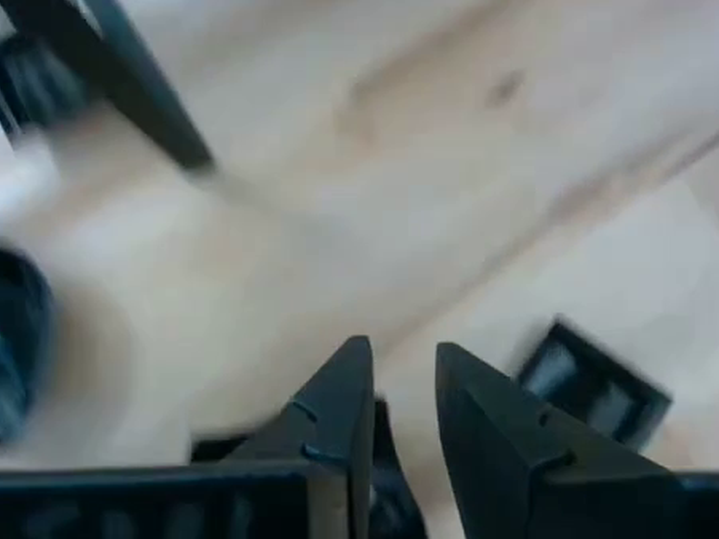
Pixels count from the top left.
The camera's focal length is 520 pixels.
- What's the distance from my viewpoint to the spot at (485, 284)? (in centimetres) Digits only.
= 25.0
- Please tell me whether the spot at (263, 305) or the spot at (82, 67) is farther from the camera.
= spot at (263, 305)
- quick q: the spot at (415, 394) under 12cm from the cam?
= No.
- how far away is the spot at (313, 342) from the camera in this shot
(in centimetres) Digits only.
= 25.1
